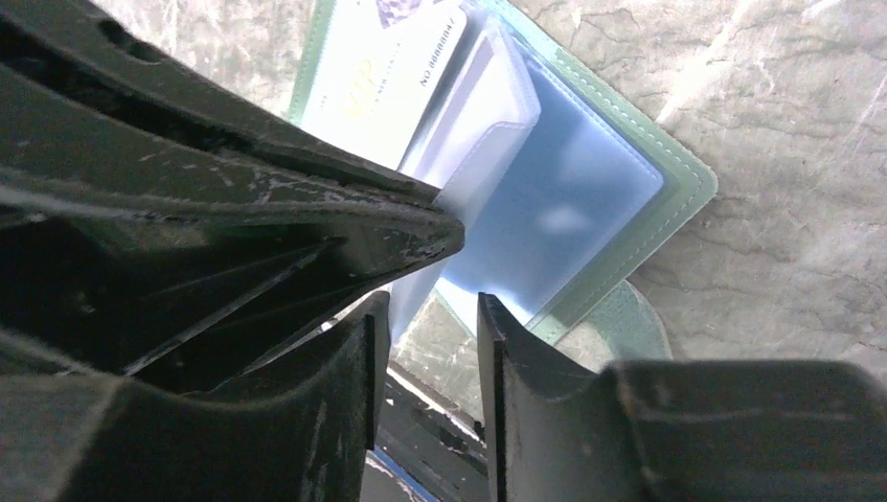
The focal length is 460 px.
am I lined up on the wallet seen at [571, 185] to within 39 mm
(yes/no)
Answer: No.
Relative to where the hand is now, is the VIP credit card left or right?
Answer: I'd say left.
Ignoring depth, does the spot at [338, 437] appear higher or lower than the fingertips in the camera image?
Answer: In the camera image, the spot at [338, 437] appears lower than the fingertips.
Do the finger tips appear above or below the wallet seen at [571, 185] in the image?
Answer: The finger tips appear below the wallet seen at [571, 185] in the image.
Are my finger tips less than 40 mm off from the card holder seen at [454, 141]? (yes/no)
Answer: No.
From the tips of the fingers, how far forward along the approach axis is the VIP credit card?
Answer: Roughly 90 mm.
